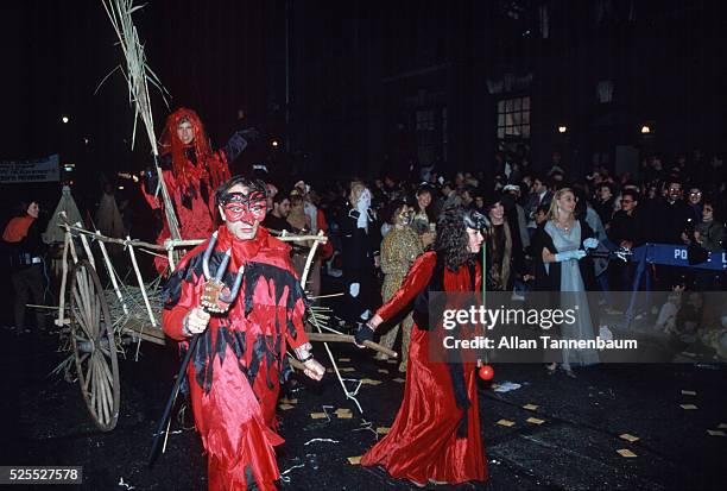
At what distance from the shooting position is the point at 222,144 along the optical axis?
23891 millimetres

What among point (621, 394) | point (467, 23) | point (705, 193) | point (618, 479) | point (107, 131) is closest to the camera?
point (618, 479)

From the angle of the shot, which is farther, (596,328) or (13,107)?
(13,107)

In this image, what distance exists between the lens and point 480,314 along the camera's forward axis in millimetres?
4875

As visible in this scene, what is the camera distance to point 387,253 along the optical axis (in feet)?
26.3

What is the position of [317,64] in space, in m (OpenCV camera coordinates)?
(-1.93, -7.61, 29.14)

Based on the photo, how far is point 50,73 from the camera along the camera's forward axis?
86.7 ft

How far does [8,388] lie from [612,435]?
6149 mm

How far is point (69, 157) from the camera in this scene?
33.3 meters

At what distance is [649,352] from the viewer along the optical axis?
8.70 metres

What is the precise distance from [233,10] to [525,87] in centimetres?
1078

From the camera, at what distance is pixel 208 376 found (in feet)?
12.8

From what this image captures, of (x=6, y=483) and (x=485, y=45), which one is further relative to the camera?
(x=485, y=45)

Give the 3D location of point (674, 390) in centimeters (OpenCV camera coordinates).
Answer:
(325, 151, 722)

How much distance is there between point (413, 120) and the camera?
2577 centimetres

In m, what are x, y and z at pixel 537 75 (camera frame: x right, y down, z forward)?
(5.22, -5.09, 20.72)

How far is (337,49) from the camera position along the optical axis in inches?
1107

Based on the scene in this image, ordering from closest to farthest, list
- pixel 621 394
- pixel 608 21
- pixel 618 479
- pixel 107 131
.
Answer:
1. pixel 618 479
2. pixel 621 394
3. pixel 608 21
4. pixel 107 131

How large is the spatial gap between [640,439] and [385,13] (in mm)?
22665

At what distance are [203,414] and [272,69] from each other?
92.0 feet

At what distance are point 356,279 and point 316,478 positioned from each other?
4848 mm

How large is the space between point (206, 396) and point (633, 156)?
57.7ft

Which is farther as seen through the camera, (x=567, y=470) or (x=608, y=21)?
(x=608, y=21)
